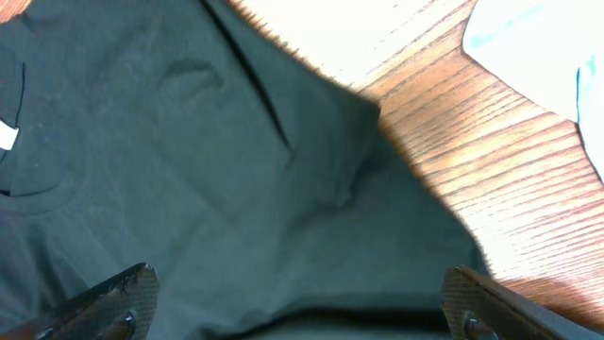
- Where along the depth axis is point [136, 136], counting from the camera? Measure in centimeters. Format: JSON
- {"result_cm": 25.4}
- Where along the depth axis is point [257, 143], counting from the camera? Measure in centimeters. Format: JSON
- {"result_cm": 23.0}
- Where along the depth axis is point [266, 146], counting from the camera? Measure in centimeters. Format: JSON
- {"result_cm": 22.9}
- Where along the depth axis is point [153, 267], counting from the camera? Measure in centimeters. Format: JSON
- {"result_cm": 30.0}
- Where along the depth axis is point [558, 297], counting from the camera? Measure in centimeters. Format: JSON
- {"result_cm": 21.4}
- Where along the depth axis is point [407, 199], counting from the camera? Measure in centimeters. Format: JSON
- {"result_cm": 21.6}
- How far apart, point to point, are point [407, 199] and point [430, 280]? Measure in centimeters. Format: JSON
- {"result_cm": 6.9}
